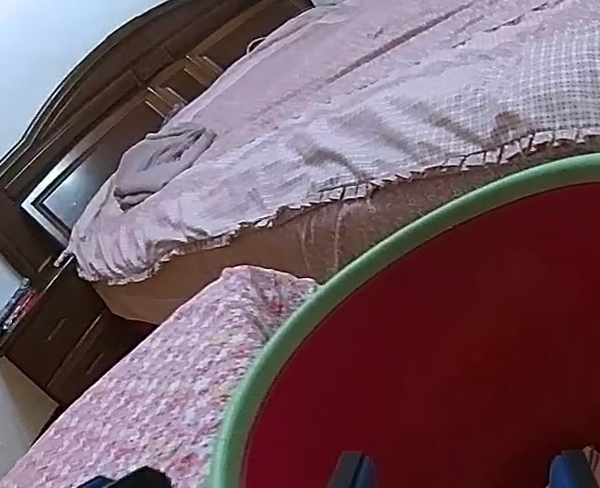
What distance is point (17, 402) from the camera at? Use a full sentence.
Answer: The distance from the camera to point (17, 402) is 206.8 cm.
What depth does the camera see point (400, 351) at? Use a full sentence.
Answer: The image puts point (400, 351) at a depth of 30.7 cm.
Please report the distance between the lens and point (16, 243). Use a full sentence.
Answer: Point (16, 243) sits 212.0 cm from the camera.
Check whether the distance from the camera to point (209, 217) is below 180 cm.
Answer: Yes.
